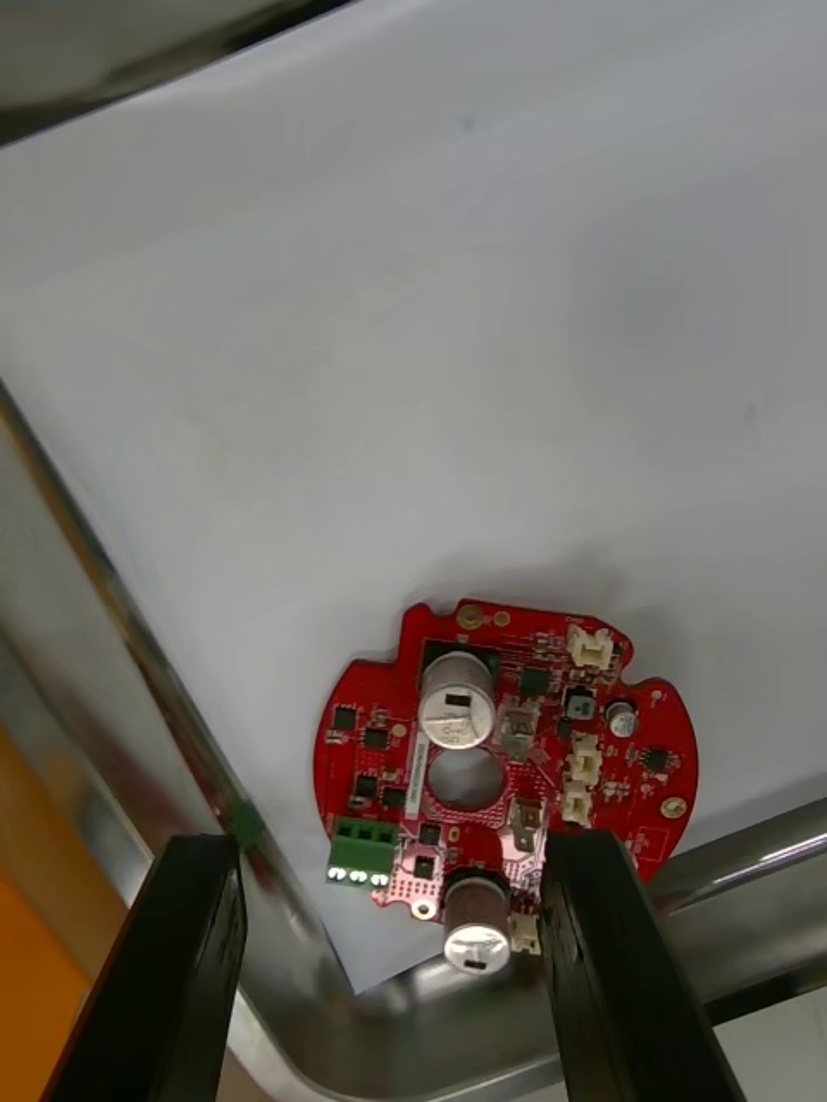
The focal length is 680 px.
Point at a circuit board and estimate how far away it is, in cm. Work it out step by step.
Position in the image: (567, 732)
Endpoints: (325, 713), (686, 822)
Apparent size = √((686 − 325)² + (822 − 713)²) = 377 px
Actual size ≈ 9.0 cm
Distance from the camera = focal length × actual size / apparent size = 680 × 9.0 / 377 = 16.2 cm
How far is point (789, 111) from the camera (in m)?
0.130
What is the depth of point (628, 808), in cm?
16.1
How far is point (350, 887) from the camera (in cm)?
17.7
